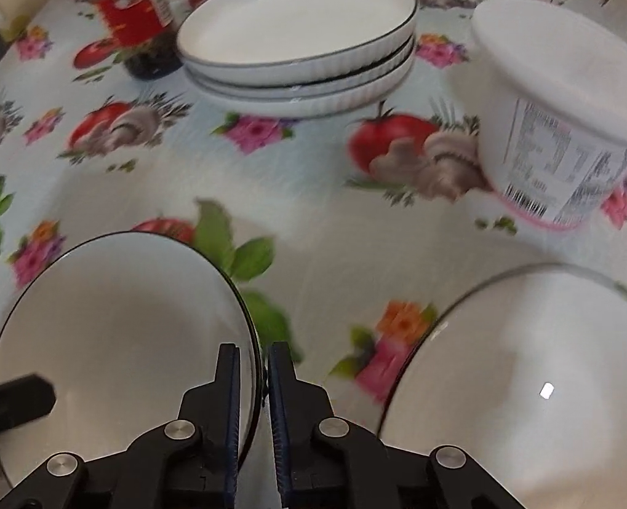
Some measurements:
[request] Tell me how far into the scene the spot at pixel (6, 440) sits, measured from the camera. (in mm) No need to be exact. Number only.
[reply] 110
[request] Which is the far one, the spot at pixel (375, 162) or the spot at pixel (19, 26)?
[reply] spot at pixel (19, 26)
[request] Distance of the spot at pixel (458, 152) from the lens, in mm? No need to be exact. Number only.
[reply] 218
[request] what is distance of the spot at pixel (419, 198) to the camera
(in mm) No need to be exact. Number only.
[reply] 204
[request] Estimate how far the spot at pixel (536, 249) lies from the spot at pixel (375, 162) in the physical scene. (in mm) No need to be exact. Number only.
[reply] 106
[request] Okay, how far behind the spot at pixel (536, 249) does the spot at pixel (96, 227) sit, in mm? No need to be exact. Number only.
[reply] 39
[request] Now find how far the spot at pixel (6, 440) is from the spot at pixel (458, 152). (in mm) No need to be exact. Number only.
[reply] 287
